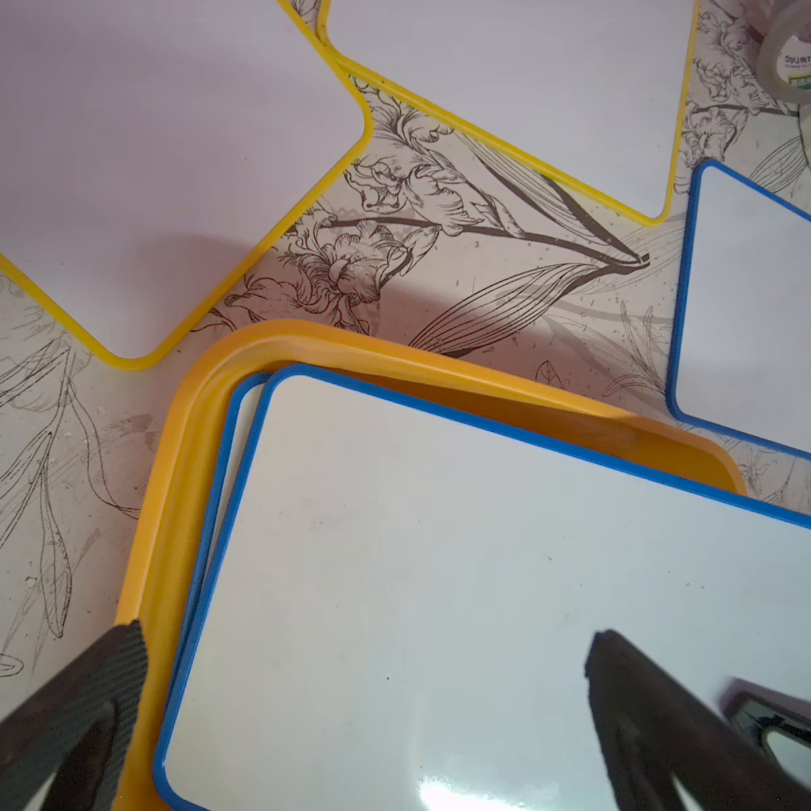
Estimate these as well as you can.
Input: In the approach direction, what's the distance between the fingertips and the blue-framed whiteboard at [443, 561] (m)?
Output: 0.097 metres
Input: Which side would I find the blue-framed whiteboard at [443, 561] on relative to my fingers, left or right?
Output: right
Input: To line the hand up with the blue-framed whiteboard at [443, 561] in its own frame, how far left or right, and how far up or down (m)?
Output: 0.035 metres to the right, 0.073 metres down
